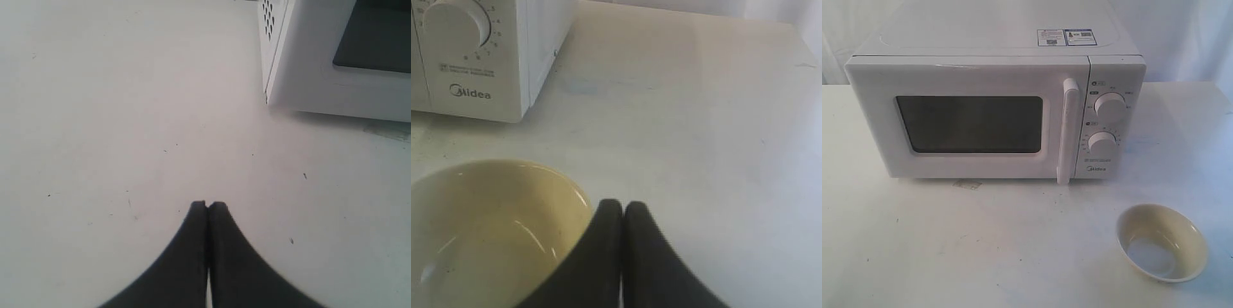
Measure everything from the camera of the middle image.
The distance separating the spot at 792,28 and the bowl located at 465,244 is roughly 58.2 cm.
The bowl located at 465,244 is at a depth of 28.4 cm.
The z-distance from the camera to the spot at 509,147 is 37.9 cm.
Weighing the spot at 430,68 against the spot at 721,17 for camera distance, the nearer is the spot at 430,68.
